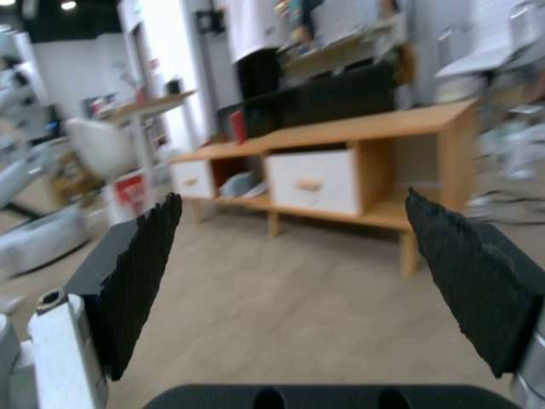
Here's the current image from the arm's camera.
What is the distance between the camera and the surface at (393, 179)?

43.9 inches.

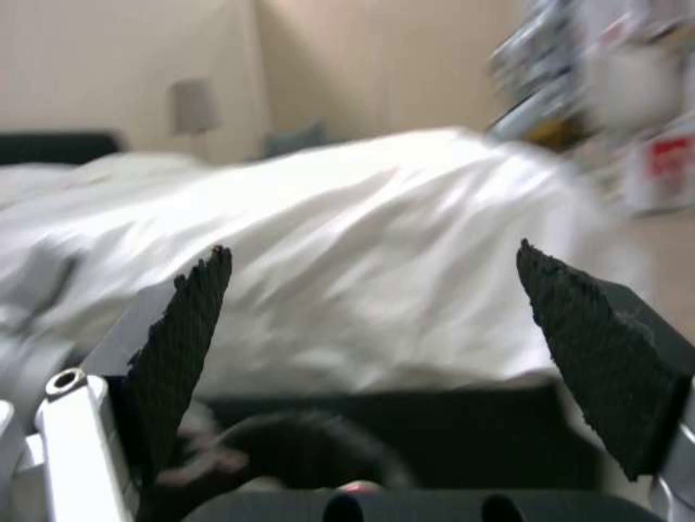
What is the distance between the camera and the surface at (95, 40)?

74.0 inches.

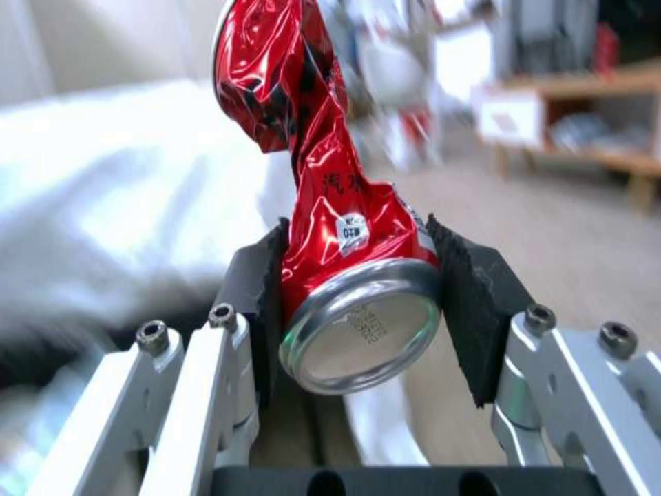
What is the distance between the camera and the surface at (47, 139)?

16.0 inches.

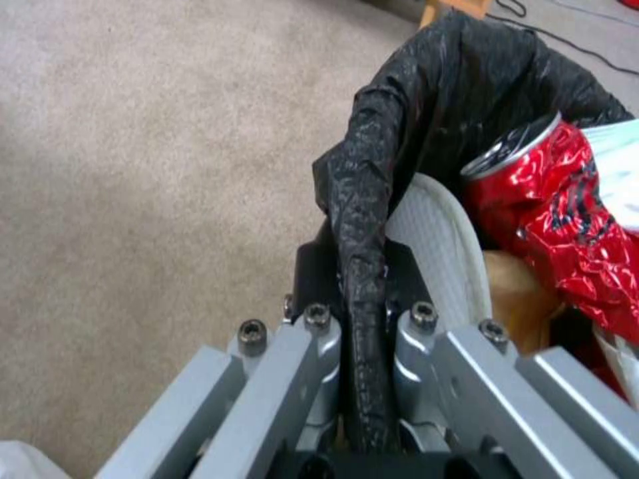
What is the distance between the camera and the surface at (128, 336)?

19.3 inches.

